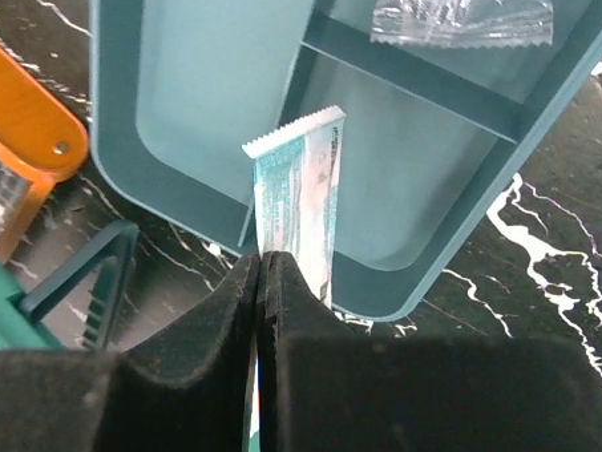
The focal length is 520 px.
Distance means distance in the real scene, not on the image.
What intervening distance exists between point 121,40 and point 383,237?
13.6 centimetres

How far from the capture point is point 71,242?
339 mm

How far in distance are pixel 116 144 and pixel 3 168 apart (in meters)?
0.123

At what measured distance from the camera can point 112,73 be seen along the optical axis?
0.208 m

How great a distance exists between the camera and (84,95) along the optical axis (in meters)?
0.250

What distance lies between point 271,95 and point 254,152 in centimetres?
8.3

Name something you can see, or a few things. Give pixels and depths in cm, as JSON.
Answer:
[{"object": "thin teal-and-white sachet", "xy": [301, 200], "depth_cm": 14.1}, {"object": "darker blue tray", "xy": [197, 51], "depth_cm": 20.8}]

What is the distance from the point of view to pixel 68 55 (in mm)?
238

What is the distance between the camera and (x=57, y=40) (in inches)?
9.23

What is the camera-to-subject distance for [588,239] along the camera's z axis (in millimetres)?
198

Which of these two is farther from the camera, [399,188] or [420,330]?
[420,330]

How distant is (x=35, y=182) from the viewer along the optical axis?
0.802ft

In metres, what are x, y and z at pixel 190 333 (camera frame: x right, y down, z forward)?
(-0.018, 0.018, 0.087)

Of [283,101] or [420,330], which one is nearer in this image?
[283,101]

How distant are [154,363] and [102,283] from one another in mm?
254

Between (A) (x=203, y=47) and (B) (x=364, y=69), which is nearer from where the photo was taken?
(B) (x=364, y=69)

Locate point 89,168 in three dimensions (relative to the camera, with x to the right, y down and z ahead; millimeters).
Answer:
(-116, -32, 284)

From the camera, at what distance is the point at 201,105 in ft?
0.738
